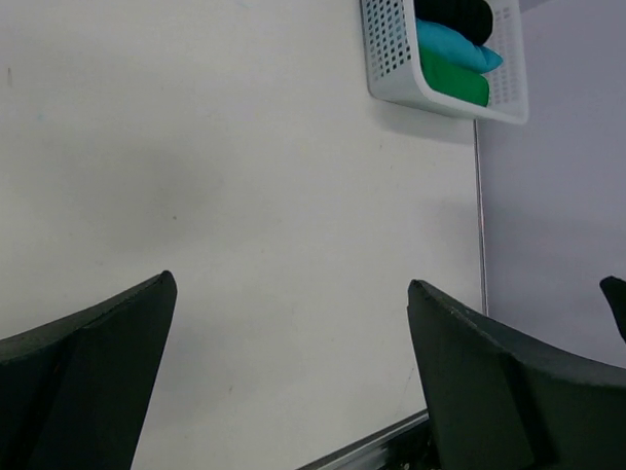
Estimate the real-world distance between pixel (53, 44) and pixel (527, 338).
0.386 m
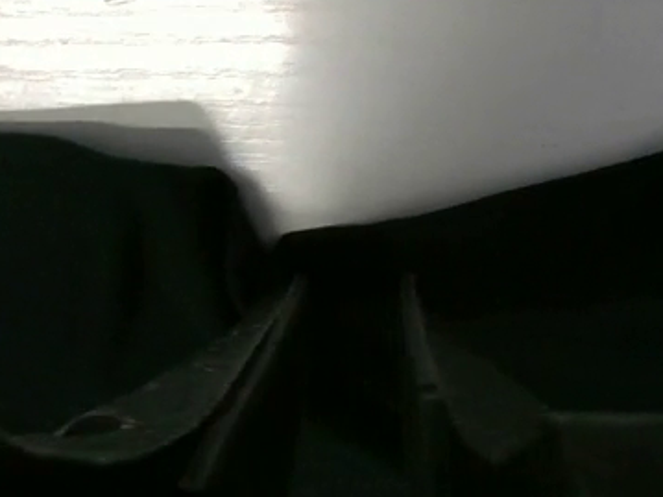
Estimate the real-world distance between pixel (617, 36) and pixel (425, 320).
0.054 m
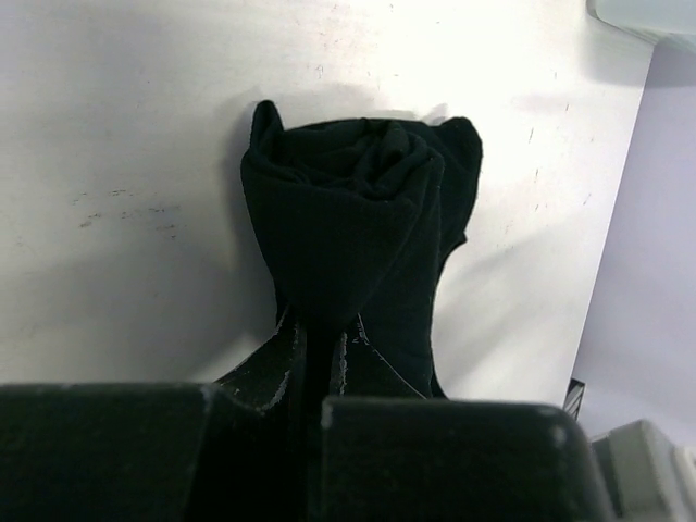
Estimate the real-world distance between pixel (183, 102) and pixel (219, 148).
0.017 m
